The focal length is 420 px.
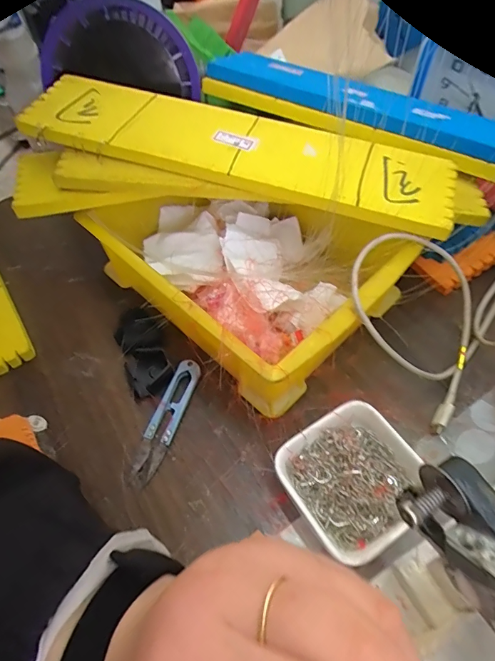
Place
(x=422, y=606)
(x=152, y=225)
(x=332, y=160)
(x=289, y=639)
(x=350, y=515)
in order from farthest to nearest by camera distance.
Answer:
(x=152, y=225)
(x=332, y=160)
(x=350, y=515)
(x=422, y=606)
(x=289, y=639)

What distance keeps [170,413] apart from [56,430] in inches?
3.54

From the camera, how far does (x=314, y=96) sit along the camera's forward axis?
0.42 metres

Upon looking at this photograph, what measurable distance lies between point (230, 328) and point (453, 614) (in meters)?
0.22

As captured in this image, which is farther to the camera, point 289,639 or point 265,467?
point 265,467

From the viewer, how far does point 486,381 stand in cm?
33.6

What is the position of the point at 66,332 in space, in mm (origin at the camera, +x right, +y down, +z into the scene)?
(-165, 2, 386)

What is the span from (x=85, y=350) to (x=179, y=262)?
0.11 m

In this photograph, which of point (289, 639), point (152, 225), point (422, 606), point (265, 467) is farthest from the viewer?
point (152, 225)

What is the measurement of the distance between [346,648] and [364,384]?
9.62 inches

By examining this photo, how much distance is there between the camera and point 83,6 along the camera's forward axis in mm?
378

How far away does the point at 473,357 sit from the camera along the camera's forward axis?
34.4 centimetres

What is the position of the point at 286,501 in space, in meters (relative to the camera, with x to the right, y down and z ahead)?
(0.026, 0.115, 0.283)

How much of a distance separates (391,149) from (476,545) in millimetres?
299

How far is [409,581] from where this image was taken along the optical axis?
0.23 m

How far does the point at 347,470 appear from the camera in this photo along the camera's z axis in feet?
0.91

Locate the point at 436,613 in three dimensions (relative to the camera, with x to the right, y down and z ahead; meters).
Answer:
(0.100, 0.150, 0.223)

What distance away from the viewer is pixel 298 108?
1.278 ft

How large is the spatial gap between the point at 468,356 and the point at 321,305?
132mm

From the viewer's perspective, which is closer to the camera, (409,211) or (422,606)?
(422,606)

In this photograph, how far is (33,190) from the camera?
0.35 m

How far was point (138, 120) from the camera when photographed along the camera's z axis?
36.4cm

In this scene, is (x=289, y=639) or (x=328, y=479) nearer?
(x=289, y=639)
